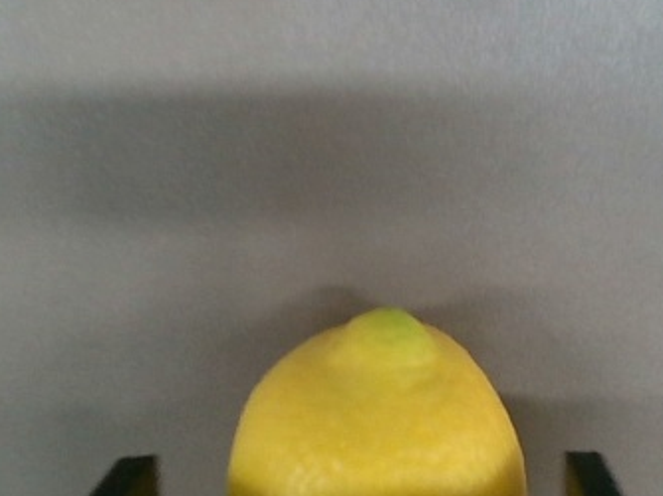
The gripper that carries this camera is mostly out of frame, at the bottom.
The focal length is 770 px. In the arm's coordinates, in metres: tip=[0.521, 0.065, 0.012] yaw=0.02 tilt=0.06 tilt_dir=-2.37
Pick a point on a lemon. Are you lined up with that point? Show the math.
Lemon: pixel (378, 471)
Going straight down, the gripper lands at: (361, 474)
Offset right in the picture ≈ 0.006 m
Offset up in the picture ≈ 0.017 m
Picture right, in the arm's axes = (cos(yaw), sin(yaw)) = (cos(0.02), sin(0.02)) = (1.000, 0.020)
Picture up, in the arm's axes = (-sin(yaw), cos(yaw)) = (-0.020, 1.000)
Move = offset right × picture right + offset up × picture up = 0.006 × (1.000, 0.020) + 0.017 × (-0.020, 1.000) = (0.006, 0.017) m
Target = tip + move = (0.521, 0.065) + (0.006, 0.017) = (0.527, 0.082) m
Distance to move = √(0.006² + 0.017²) = 0.018 m
Lined up (within 0.02 m)? 0.018 < 0.02, so yes
